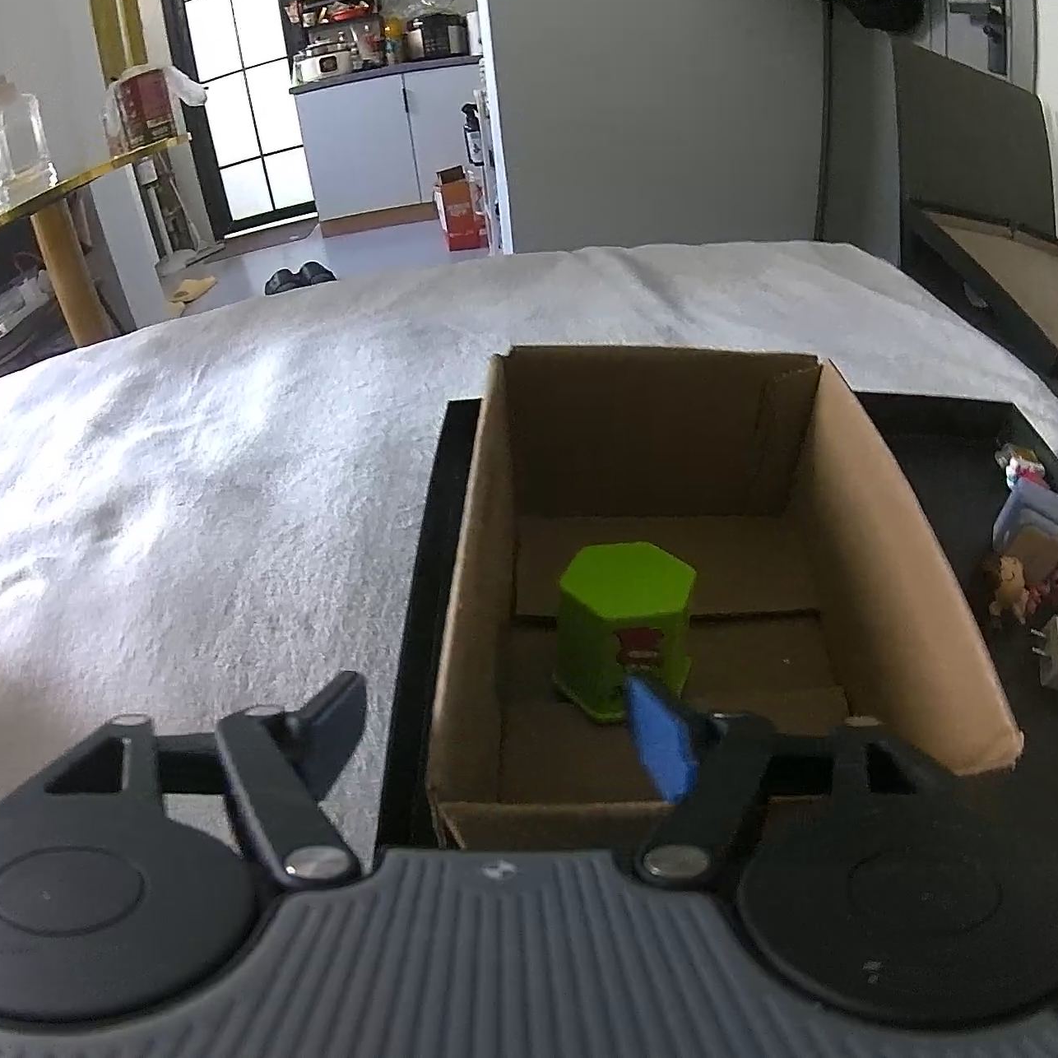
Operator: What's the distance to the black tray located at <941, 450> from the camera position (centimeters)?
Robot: It's about 31 centimeters away.
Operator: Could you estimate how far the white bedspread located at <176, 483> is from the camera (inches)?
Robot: That's 15 inches.
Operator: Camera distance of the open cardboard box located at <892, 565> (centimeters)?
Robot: Estimated at 17 centimeters.
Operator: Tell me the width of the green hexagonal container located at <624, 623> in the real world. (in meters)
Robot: Roughly 0.04 meters.
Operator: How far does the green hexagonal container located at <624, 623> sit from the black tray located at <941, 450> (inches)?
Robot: About 11 inches.
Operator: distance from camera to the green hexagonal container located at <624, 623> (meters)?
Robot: Its depth is about 0.19 meters.
